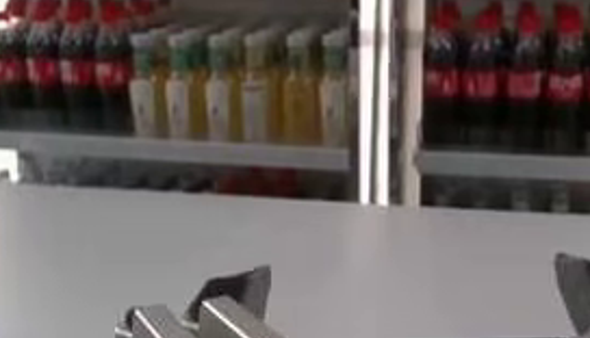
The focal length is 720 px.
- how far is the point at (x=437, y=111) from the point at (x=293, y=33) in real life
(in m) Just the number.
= 0.29
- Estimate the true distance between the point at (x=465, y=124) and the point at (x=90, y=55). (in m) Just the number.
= 0.70
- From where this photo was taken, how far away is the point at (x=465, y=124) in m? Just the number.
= 1.22
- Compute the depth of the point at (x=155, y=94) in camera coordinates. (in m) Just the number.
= 1.36
